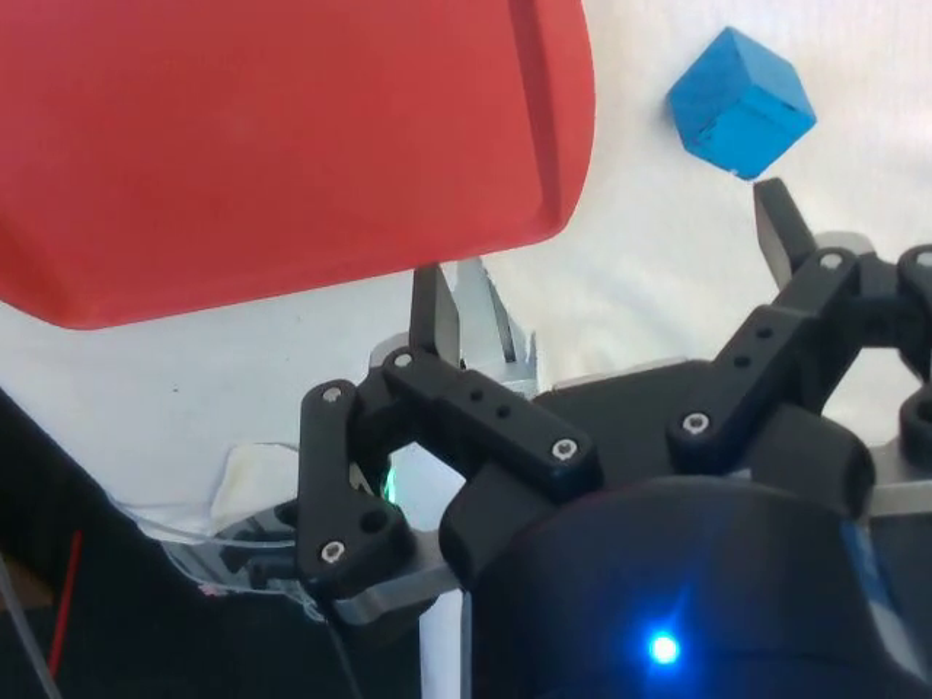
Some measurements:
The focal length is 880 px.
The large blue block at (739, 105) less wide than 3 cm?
no
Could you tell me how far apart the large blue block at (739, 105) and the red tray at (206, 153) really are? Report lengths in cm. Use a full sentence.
The straight-line distance between the large blue block at (739, 105) and the red tray at (206, 153) is 29.3 cm.
